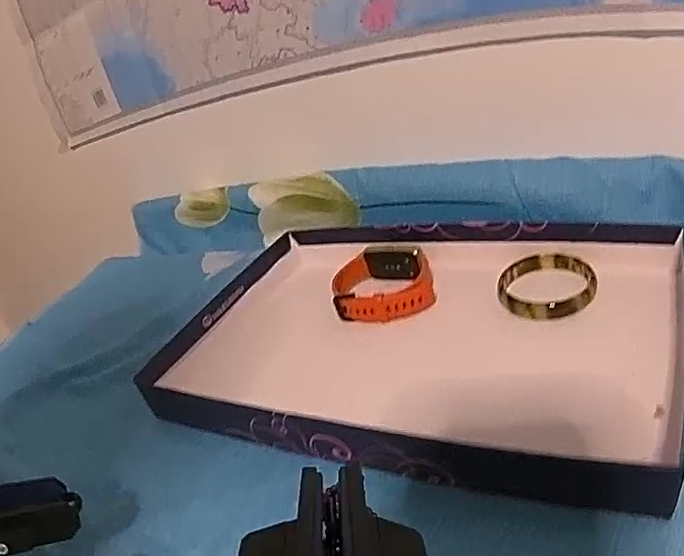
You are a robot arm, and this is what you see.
- point <270, 517> camera distance: 23.7 centimeters.
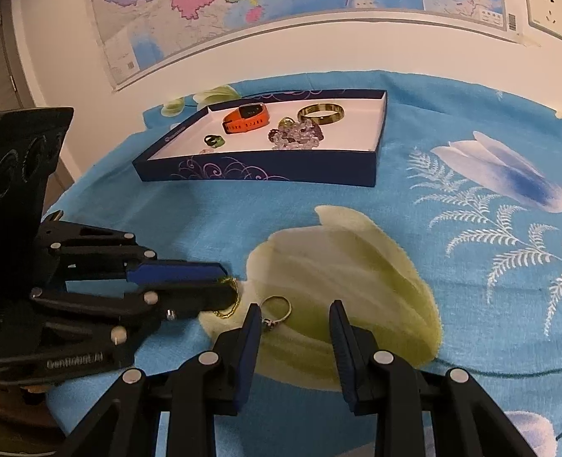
- point <260, 380> camera distance: 10.7 centimeters.
